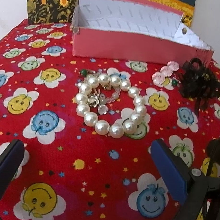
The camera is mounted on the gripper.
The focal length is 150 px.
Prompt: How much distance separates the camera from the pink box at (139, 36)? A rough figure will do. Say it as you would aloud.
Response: one hundred ninety millimetres

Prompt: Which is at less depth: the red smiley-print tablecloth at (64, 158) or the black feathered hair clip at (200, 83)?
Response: the red smiley-print tablecloth

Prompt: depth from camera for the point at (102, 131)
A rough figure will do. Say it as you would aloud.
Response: one hundred thirty-one millimetres

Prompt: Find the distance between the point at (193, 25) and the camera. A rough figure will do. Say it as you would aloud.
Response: four hundred eleven millimetres

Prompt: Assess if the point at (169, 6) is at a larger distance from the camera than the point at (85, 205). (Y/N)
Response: Y

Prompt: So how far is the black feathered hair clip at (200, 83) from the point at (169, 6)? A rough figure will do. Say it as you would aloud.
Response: three hundred five millimetres

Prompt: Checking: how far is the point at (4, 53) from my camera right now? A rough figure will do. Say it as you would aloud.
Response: one hundred ninety-four millimetres

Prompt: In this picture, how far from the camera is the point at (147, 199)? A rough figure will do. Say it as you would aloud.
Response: one hundred millimetres

